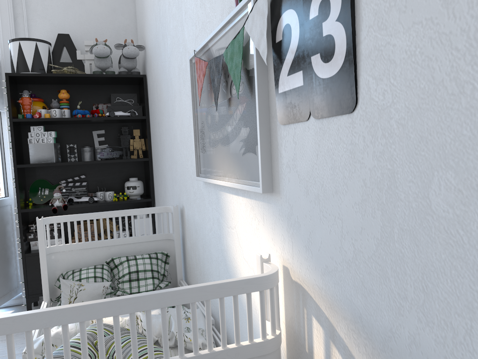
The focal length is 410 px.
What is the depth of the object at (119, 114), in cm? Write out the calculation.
Opposite edges: (105, 114), (137, 113)
Actual size ≈ 23.3 cm
Apparent size = √((137 − 105)² + (114 − 113)²) = 32 px
Distance = focal length × actual size ÷ apparent size = 410 × 23.3 ÷ 32 = 298.5 cm
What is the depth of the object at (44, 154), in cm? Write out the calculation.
Opposite edges: (29, 153), (60, 152)
Actual size ≈ 21.9 cm
Apparent size = √((60 − 29)² + (153 − 152)²) = 31 px
Distance = focal length × actual size ÷ apparent size = 410 × 21.9 ÷ 31 = 289.6 cm
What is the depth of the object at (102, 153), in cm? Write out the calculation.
Opposite edges: (82, 153), (129, 151)
Actual size ≈ 35.3 cm
Apparent size = √((129 − 82)² + (153 − 151)²) = 47 px
Distance = focal length × actual size ÷ apparent size = 410 × 35.3 ÷ 47 = 307.9 cm
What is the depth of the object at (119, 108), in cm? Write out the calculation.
Opposite edges: (91, 111), (141, 108)
Actual size ≈ 40.1 cm
Apparent size = √((141 − 91)² + (111 − 108)²) = 50 px
Distance = focal length × actual size ÷ apparent size = 410 × 40.1 ÷ 50 = 328.8 cm
